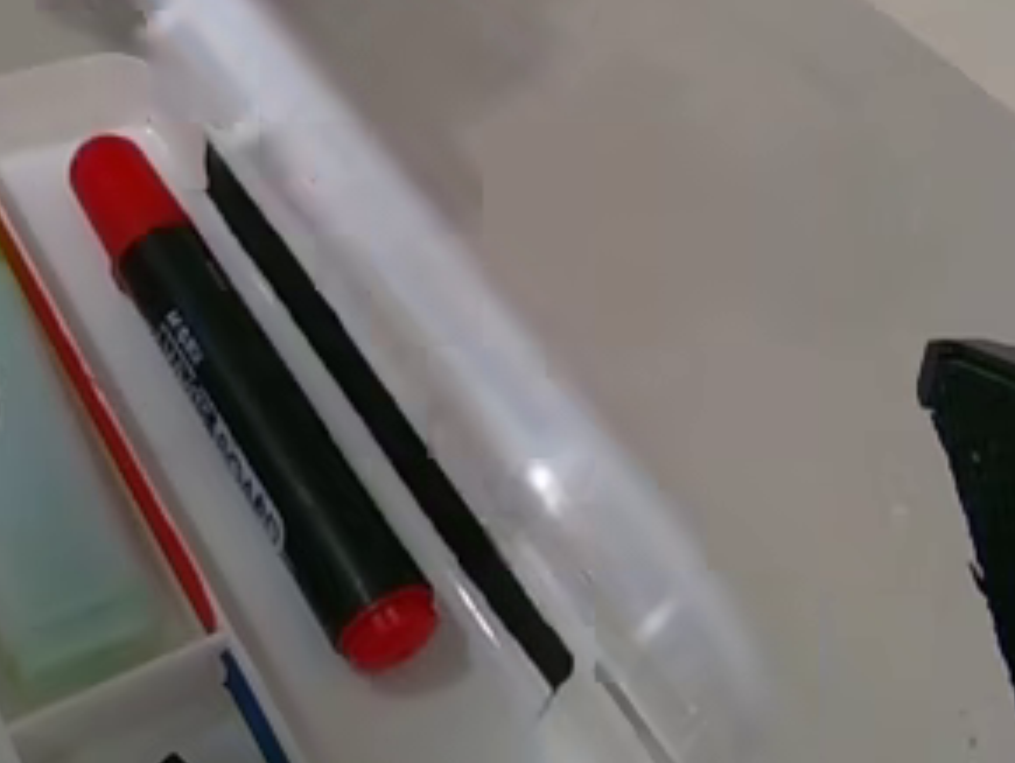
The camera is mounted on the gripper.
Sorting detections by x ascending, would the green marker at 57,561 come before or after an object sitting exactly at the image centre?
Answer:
before
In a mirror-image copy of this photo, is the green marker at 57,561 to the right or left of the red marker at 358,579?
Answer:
right
